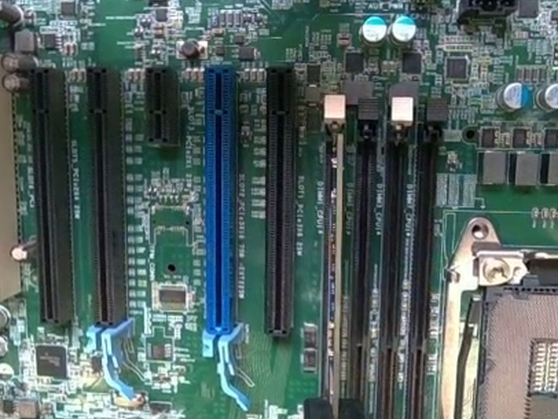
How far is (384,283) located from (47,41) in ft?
0.475

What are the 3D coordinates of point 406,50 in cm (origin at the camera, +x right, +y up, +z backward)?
(4.2, 5.3, -17.9)

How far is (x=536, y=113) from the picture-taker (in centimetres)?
17.6

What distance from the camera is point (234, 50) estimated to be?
185mm

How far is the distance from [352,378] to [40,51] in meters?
0.160

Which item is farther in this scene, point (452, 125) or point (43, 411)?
point (43, 411)

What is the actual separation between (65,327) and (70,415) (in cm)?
3.5

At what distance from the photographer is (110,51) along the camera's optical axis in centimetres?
19.0

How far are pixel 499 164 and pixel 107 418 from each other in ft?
0.555

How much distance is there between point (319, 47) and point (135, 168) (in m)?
0.077

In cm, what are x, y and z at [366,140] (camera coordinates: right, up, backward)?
(2.9, 2.3, -17.8)

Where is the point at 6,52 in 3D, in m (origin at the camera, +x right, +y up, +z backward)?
(-0.096, 0.055, -0.192)

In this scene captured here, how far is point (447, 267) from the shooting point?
18.5cm

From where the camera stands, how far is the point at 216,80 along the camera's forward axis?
0.179 metres

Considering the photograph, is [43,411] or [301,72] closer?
[301,72]

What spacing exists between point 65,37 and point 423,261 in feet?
0.483

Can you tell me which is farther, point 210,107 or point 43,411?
point 43,411

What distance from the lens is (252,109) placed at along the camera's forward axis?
0.187 metres

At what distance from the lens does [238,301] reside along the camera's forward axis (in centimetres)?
19.5

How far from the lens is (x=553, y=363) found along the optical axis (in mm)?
183

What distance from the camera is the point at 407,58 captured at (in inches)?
7.03
